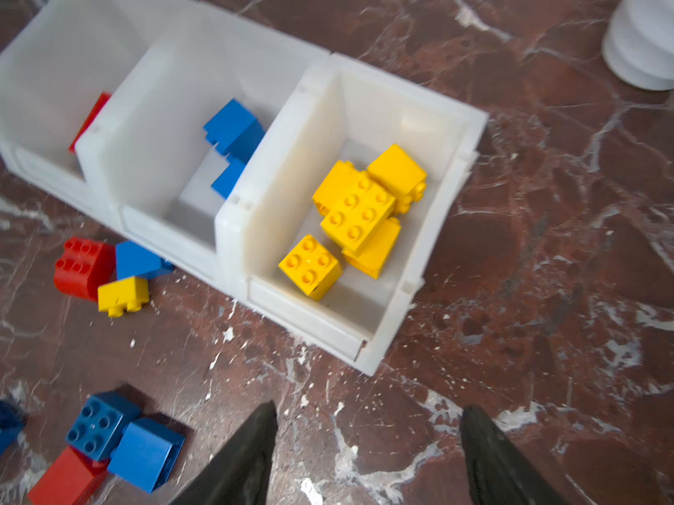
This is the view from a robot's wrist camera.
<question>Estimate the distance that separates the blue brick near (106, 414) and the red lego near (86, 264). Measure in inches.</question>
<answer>4.6 inches</answer>
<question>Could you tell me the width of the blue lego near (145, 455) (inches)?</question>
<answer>1.6 inches</answer>
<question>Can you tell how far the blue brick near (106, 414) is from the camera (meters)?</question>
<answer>0.211 meters</answer>
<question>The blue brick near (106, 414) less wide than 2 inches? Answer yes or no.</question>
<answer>yes</answer>
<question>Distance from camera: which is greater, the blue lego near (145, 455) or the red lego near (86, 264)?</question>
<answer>the red lego</answer>
